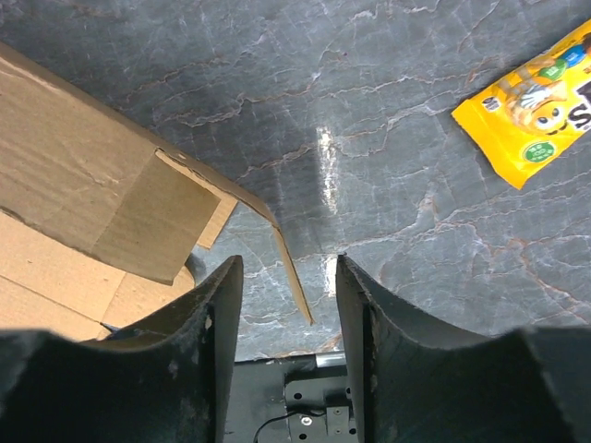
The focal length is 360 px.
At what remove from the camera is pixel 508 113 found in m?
0.21

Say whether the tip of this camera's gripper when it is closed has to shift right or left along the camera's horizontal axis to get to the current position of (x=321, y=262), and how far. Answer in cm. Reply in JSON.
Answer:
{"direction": "right", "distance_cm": 2.2}

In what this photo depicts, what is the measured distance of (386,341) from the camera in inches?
2.97

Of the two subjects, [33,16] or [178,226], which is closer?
[178,226]

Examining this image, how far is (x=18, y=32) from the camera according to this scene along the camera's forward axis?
204 millimetres

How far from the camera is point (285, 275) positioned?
25.3cm

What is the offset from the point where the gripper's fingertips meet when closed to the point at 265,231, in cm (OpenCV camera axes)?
(-1.7, -1.2, 9.4)

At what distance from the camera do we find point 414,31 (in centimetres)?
21.0

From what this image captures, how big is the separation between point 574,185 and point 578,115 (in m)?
0.06

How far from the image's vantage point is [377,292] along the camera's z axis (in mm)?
105

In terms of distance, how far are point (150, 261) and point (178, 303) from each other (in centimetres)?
5.9

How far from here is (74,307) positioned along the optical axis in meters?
0.25

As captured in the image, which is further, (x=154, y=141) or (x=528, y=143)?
(x=528, y=143)

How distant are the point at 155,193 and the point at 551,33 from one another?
0.24 metres

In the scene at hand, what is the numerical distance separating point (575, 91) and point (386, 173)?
11.0cm

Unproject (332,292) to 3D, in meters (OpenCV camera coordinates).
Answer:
(0.028, 0.050, 0.258)

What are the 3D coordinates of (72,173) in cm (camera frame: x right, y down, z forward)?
(-8.2, -1.8, 13.3)

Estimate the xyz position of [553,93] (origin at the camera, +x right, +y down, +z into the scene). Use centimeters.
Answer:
(14.5, -7.2, 20.0)

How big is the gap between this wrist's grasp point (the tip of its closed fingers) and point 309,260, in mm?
102

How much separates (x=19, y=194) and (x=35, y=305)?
0.16 meters

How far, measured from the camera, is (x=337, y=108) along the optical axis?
22.2cm

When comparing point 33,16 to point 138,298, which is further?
point 138,298

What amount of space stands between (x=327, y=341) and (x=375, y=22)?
8.49 inches

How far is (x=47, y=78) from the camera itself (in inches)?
5.28

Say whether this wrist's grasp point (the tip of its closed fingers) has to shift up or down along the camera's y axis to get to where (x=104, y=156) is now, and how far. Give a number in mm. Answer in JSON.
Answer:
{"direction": "up", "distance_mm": 43}

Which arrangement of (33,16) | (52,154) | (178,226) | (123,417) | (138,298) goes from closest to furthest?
(123,417) < (52,154) < (178,226) < (33,16) < (138,298)

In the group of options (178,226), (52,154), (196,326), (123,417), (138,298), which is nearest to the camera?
(123,417)
